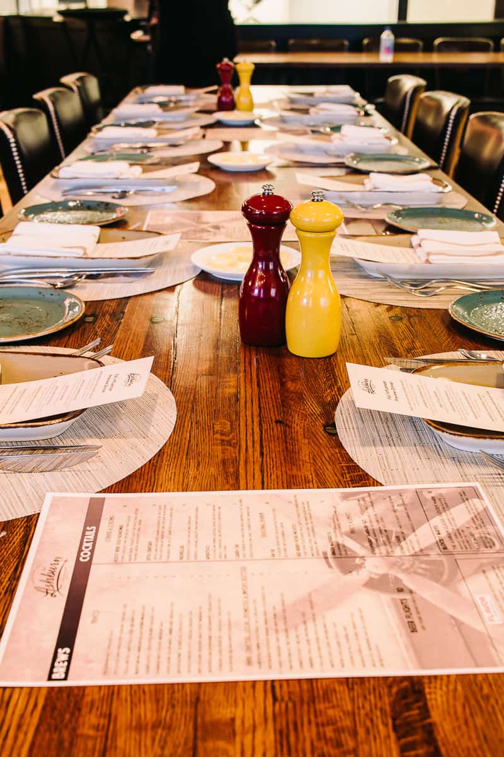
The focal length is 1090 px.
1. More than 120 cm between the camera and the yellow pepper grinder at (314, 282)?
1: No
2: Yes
2
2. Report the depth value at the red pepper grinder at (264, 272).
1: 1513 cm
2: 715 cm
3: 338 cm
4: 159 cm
4
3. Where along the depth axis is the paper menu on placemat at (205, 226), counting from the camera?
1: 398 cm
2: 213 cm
2
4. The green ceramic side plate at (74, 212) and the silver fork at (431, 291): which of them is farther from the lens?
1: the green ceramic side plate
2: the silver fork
1
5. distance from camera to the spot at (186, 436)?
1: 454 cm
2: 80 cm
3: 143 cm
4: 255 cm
3
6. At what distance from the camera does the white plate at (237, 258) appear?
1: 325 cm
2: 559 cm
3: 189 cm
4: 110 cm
3
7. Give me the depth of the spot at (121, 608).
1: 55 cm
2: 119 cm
2
